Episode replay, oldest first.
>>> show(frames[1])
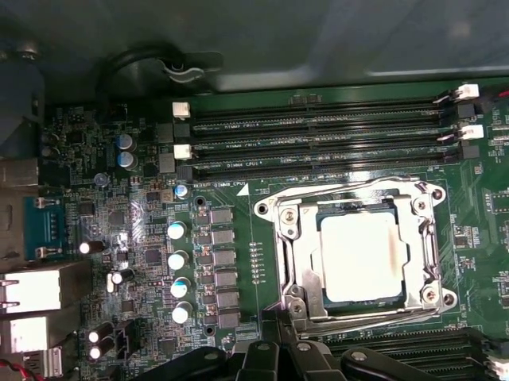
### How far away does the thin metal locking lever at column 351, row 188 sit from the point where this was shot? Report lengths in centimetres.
approximately 16.4 cm

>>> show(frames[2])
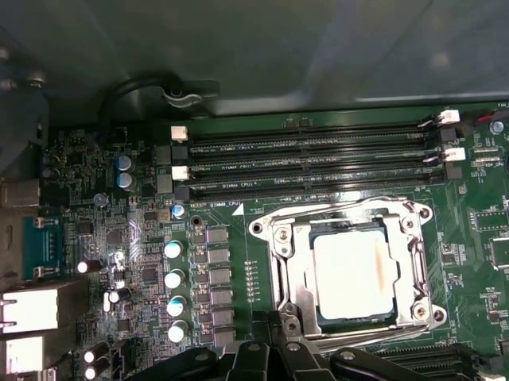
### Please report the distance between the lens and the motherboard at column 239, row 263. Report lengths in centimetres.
approximately 16.7 cm

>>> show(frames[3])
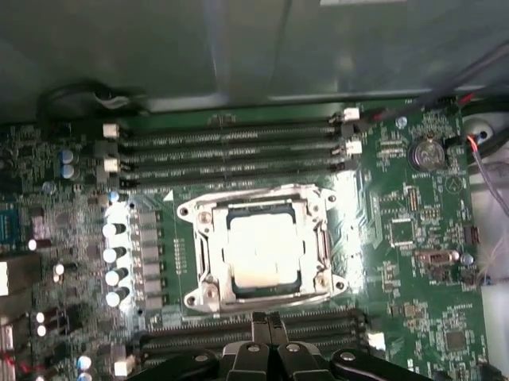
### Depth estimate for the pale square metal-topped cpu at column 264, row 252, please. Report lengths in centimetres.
approximately 19.2 cm

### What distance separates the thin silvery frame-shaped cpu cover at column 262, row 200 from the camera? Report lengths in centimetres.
approximately 19.7 cm

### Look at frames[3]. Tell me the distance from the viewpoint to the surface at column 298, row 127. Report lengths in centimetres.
approximately 20.2 cm

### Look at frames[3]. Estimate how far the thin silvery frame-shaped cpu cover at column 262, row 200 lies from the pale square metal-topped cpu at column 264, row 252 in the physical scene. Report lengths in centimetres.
approximately 3.2 cm

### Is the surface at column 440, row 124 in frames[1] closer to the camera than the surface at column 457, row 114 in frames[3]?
yes

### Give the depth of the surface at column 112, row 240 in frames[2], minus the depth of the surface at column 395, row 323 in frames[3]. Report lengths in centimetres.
-3.8 cm

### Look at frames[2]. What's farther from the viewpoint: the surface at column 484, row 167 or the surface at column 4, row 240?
the surface at column 484, row 167

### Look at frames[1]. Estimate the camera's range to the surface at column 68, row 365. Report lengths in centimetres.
approximately 14.8 cm

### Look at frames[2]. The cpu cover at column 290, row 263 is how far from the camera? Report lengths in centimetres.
approximately 16.3 cm

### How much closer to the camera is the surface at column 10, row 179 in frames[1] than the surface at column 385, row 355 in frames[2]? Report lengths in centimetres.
2.9 cm

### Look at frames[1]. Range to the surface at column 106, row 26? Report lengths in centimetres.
approximately 11.0 cm

